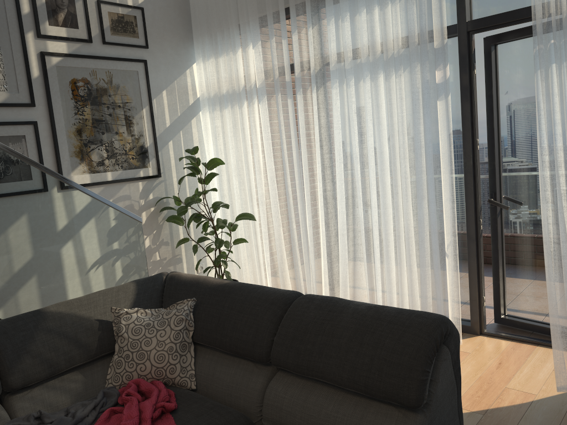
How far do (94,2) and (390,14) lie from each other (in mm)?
2258

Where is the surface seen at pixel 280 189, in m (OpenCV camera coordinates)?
(-0.03, -0.19, 4.09)

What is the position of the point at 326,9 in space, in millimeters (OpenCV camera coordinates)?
(302, -1428, 3456)

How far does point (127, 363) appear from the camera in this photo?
84.2 inches

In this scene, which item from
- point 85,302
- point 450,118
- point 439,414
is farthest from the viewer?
point 450,118

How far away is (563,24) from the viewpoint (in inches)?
98.1

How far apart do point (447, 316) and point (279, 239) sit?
1.47 meters

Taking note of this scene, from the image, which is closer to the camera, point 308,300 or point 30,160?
point 308,300

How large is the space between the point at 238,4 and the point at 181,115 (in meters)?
1.09

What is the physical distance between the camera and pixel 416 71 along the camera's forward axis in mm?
3099

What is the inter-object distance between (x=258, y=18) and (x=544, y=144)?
7.57 ft

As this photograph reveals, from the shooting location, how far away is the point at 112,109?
12.8 feet

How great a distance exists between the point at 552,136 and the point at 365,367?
169cm

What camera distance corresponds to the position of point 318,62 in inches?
143

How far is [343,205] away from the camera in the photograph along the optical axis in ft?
11.9

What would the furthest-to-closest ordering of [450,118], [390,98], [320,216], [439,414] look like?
[320,216] > [390,98] > [450,118] > [439,414]

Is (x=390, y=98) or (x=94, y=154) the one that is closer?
(x=390, y=98)

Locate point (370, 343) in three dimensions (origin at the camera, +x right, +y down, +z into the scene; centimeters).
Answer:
(30, 45, 170)

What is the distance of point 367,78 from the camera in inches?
132

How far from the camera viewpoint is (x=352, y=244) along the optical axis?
3.72 meters

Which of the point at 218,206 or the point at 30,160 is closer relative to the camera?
the point at 30,160

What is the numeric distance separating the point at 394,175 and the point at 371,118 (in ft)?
1.42

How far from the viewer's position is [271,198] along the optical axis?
410 cm
